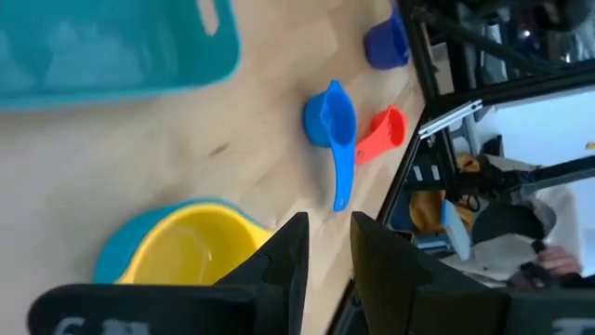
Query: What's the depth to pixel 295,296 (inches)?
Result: Around 2.6 in.
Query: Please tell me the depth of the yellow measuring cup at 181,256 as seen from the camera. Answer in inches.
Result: The depth is 8.0 in.
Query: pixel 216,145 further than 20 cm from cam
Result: Yes.
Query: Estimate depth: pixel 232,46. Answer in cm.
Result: I'd say 18.7 cm.
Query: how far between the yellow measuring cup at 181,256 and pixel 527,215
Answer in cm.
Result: Around 136.4 cm.
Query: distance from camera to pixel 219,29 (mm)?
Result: Estimated at 191 mm.
